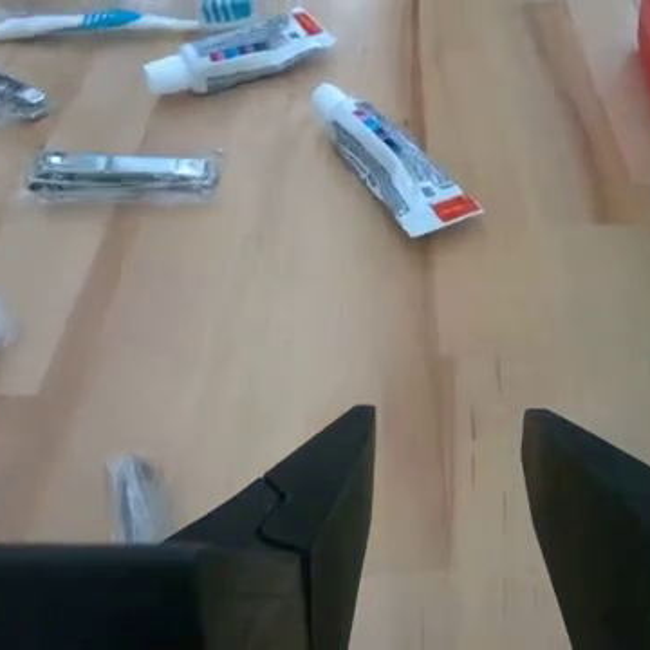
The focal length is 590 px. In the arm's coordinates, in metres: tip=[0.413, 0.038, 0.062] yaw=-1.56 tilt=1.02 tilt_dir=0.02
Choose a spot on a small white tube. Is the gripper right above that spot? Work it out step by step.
Small white tube: at (412, 186)
Where the gripper would land: (448, 554)
Error right in the image ≈ -0.009 m
Error up in the image ≈ 0.141 m
Image right, in the arm's axes = (cos(yaw), sin(yaw)) = (cos(-1.56), sin(-1.56)) = (0.011, -1.000)
Image up, in the arm's axes = (-sin(yaw), cos(yaw)) = (1.000, 0.011)
Move = error right × image right + error up × image up = -0.009 × (0.011, -1.000) + 0.141 × (1.000, 0.011) = (0.141, 0.011) m
Target = tip + move = (0.413, 0.038) + (0.141, 0.011) = (0.554, 0.049) m
Distance to move = √(0.141² + 0.011²) = 0.141 m
Lined up (within 0.02 m)? 0.141 ≥ 0.02, so no
